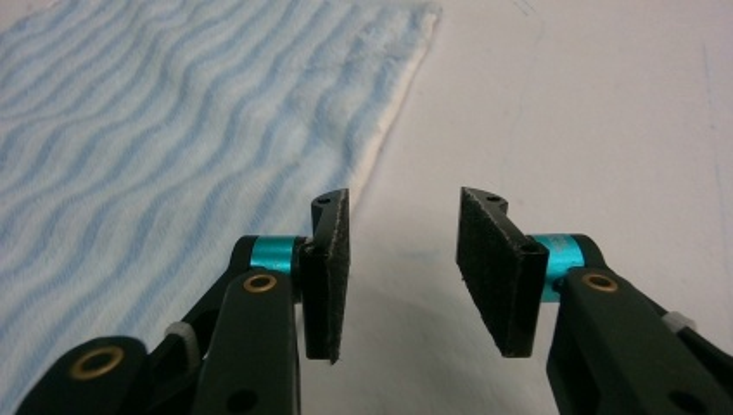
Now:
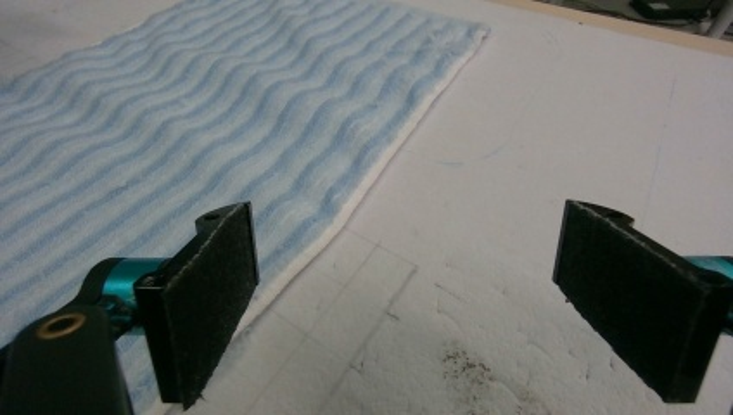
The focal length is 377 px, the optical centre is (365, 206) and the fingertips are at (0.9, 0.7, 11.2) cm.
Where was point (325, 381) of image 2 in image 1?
out of view
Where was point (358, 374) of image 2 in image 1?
out of view
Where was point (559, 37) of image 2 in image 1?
[535, 5]
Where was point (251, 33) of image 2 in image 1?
[109, 71]
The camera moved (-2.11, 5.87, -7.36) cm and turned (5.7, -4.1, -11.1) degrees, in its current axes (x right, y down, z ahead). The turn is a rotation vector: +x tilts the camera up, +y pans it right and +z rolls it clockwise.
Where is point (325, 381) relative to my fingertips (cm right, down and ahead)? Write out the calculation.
In image 1: out of view, so can't triangulate
Depth ~ 12.9 cm
Right of the camera = (x - centre x) * depth / focal length = (325 - 365) * 12.9 / 377 = -1.4 cm
Down from the camera = (y - centre y) * depth / focal length = (381 - 206) * 12.9 / 377 = 6.0 cm
From the fingertips = (right, down, depth) - fingertips = (-1.4, 6.0, 12.9) - (0.9, 0.7, 11.2) = (-2.3, 5.3, 1.7) cm
Would closing now pinch that exact spot? no
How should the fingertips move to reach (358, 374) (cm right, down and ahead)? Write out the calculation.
In image 1: out of view, so can't triangulate
Depth ~ 13.0 cm
Right of the camera = (x - centre x) * depth / focal length = (358 - 365) * 13.0 / 377 = -0.2 cm
Down from the camera = (y - centre y) * depth / focal length = (374 - 206) * 13.0 / 377 = 5.8 cm
From the fingertips = (right, down, depth) - fingertips = (-0.2, 5.8, 13.0) - (0.9, 0.7, 11.2) = (-1.1, 5.1, 1.8) cm
Would closing now pinch that exact spot? no
